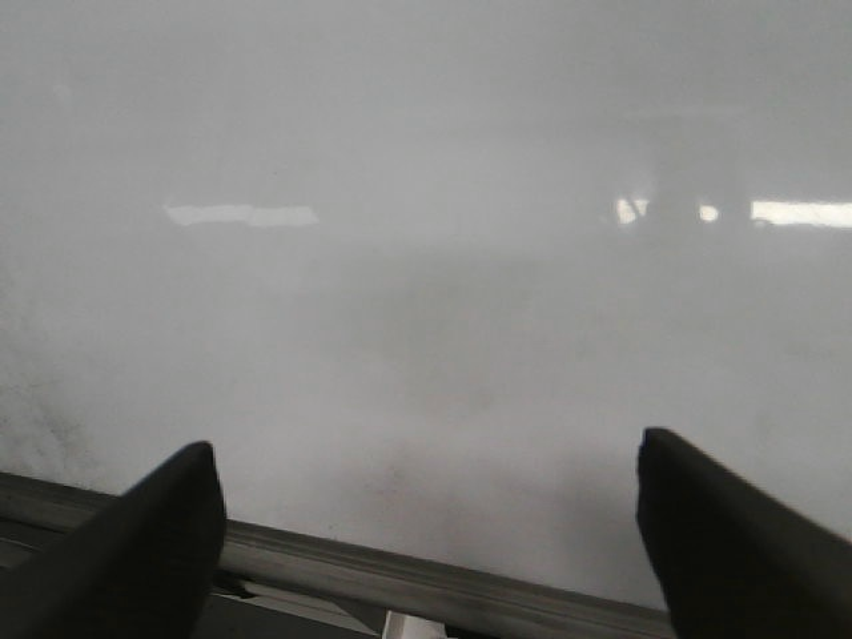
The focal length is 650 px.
The gripper, to aim squarely at the rail @ (398,573), must move in the image down.
Moving straight along its axis, the tool tip reaches the level of the rail @ (398,573) after 7.8 centimeters.
With respect to the fingers, the rail @ (398,573) is located on the left.
